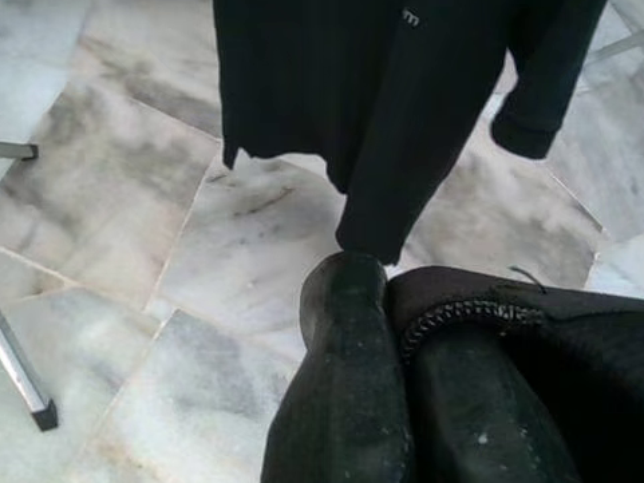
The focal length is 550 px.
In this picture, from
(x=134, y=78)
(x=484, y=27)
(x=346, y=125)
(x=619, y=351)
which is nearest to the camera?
(x=619, y=351)

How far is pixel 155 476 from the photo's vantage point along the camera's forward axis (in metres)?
0.717

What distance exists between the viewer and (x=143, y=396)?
30.20 inches

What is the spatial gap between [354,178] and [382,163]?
75 millimetres

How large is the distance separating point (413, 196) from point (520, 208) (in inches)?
17.26

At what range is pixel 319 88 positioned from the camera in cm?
60.6

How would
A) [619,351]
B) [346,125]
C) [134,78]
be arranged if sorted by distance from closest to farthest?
1. [619,351]
2. [346,125]
3. [134,78]

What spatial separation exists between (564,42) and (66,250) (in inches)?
30.35

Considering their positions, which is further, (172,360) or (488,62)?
(172,360)

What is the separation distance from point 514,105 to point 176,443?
1.992 feet

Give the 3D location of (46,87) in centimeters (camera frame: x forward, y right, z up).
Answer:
(102.7, -50.2, 27.9)

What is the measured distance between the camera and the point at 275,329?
82.4cm

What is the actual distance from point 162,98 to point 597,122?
0.849m

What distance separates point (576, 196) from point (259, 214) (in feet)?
1.896

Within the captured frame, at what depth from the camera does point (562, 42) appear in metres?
0.377

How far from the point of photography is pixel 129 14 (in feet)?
3.702

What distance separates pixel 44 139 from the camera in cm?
97.1

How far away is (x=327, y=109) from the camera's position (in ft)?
2.048

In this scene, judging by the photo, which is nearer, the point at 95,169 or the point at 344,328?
the point at 344,328

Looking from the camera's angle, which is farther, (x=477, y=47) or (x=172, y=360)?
(x=172, y=360)

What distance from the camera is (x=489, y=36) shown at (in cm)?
41.8

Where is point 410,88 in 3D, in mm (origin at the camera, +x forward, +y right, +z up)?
(484, 78, 134)

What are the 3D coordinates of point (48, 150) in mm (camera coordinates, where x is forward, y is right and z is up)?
(961, -467, 155)
